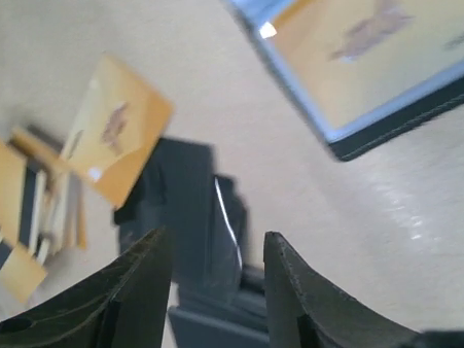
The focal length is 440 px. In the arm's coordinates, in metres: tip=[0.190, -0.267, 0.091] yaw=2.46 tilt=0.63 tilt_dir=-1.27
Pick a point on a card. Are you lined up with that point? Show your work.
Card: at (126, 111)
Spot straight below the gripper: (312, 144)
Error right in the image: about -0.113 m
Error up in the image: about -0.005 m (measured parallel to the ground, though from here the point appears above the landing spot)
Image right, in the arm's axes = (cos(yaw), sin(yaw)) = (cos(2.46), sin(2.46)) = (-0.777, 0.630)
Image up, in the arm's axes = (-sin(yaw), cos(yaw)) = (-0.630, -0.777)
Move = error right * image right + error up * image up = -0.113 * (-0.777, 0.630) + (-0.005) * (-0.630, -0.777) = (0.091, -0.067) m
Goal = tip + move = (0.190, -0.267) + (0.091, -0.067) = (0.281, -0.334) m
Distance to move = sqrt(0.091^2 + (-0.067)^2) = 0.113 m
Lined up (within 0.02 m)? 0.113 >= 0.02, so no
